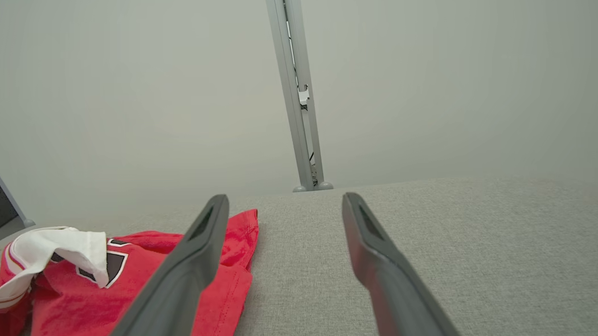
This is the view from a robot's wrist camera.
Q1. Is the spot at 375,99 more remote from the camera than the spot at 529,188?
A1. Yes

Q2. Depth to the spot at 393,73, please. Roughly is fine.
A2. It's about 639 mm away.

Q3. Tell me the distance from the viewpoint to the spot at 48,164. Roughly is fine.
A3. Estimated at 776 mm.

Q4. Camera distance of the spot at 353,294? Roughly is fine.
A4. Around 246 mm.

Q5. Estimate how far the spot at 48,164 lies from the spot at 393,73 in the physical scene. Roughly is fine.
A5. Around 983 mm.

